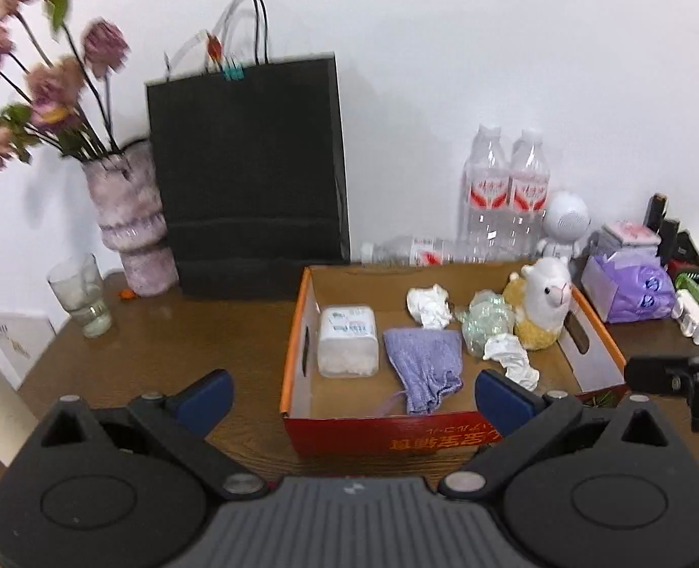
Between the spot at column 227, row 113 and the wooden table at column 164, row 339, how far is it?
They're about 0.304 meters apart.
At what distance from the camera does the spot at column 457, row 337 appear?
Close to 0.413 meters.
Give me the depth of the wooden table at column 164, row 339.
Its depth is about 0.468 meters.
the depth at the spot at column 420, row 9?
It's roughly 0.404 meters from the lens.
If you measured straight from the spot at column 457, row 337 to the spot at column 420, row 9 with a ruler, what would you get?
Just about 0.428 meters.
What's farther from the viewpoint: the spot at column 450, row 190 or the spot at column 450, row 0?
The spot at column 450, row 190, it's more distant.
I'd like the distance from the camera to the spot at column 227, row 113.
About 0.403 meters from the camera.
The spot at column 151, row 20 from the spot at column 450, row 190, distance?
Around 0.540 meters, point to point.
